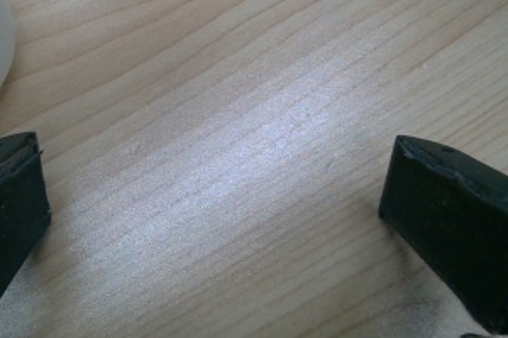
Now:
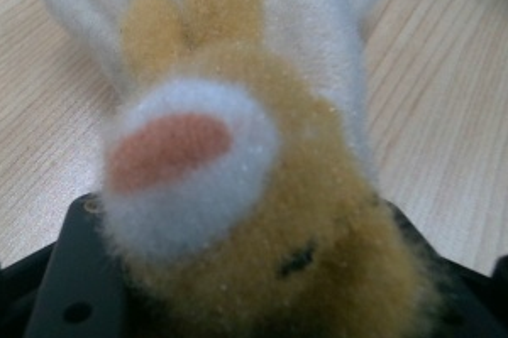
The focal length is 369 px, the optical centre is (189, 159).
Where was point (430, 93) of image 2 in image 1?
out of view
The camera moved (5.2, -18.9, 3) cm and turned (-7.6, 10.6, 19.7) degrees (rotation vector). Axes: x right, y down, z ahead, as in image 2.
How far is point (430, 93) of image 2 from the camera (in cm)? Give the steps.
Match in image 1: out of view, so can't triangulate
Depth by eye ≈ 14.4 cm
